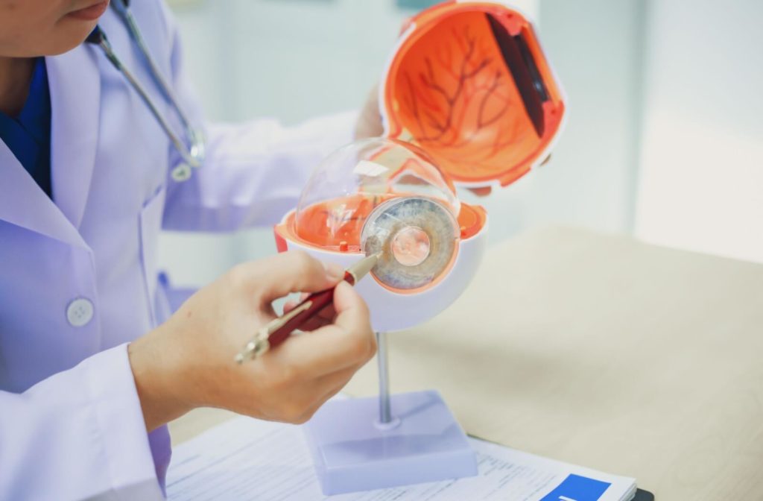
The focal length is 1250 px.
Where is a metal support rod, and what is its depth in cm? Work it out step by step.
Pixel: (383, 379)
Edge pixels: (381, 332), (385, 423)
Apparent size = sqrt((385 - 381)^2 + (423 - 332)^2) = 91 px
True size: about 6.3 cm
Depth = focal length * true size / apparent size = 1250 * 6.3 / 91 = 86.5 cm
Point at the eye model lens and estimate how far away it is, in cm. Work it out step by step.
Pixel: (410, 241)
Edge pixels: (372, 272), (448, 211)
Apparent size = sqrt((448 - 372)^2 + (272 - 211)^2) = 97 px
True size: about 6.2 cm
Depth = focal length * true size / apparent size = 1250 * 6.2 / 97 = 79.9 cm
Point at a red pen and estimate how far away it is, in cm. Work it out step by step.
Pixel: (299, 313)
Edge pixels: (235, 361), (378, 255)
Apparent size = sqrt((378 - 235)^2 + (361 - 255)^2) = 178 px
True size: about 9.9 cm
Depth = focal length * true size / apparent size = 1250 * 9.9 / 178 = 69.5 cm
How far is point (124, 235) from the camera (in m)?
1.002
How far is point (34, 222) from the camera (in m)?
0.887
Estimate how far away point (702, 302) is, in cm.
109.5
